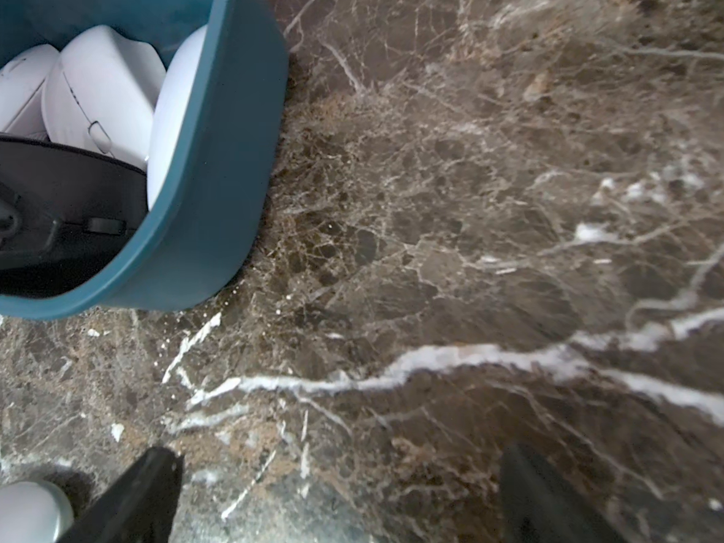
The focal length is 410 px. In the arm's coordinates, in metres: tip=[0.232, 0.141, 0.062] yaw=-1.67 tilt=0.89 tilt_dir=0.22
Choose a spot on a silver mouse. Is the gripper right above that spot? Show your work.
Silver mouse: pixel (11, 535)
Spot straight below the gripper: (392, 451)
Error right in the picture ≈ -0.152 m
Error up in the picture ≈ -0.033 m
Picture right, in the arm's axes = (cos(yaw), sin(yaw)) = (cos(-1.67), sin(-1.67)) = (-0.099, -0.995)
Picture up, in the arm's axes = (-sin(yaw), cos(yaw)) = (0.995, -0.099)
Move = error right × picture right + error up × picture up = -0.152 × (-0.099, -0.995) + (-0.033) × (0.995, -0.099) = (-0.018, 0.155) m
Goal = tip + move = (0.232, 0.141) + (-0.018, 0.155) = (0.214, 0.296) m
Distance to move = √((-0.018)² + 0.155²) = 0.156 m
Lined up (within 0.02 m)? 0.156 ≥ 0.02, so no
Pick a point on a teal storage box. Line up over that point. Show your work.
Teal storage box: pixel (194, 135)
Spot straight below the gripper: (392, 451)
Error right in the picture ≈ -0.037 m
Error up in the picture ≈ 0.084 m
Picture right, in the arm's axes = (cos(yaw), sin(yaw)) = (cos(-1.67), sin(-1.67)) = (-0.099, -0.995)
Picture up, in the arm's axes = (-sin(yaw), cos(yaw)) = (0.995, -0.099)
Move = error right × picture right + error up × picture up = -0.037 × (-0.099, -0.995) + 0.084 × (0.995, -0.099) = (0.087, 0.028) m
Goal = tip + move = (0.232, 0.141) + (0.087, 0.028) = (0.319, 0.169) m
Distance to move = √(0.087² + 0.028²) = 0.091 m
Lined up already (within 0.02 m)? 0.091 ≥ 0.02, so no
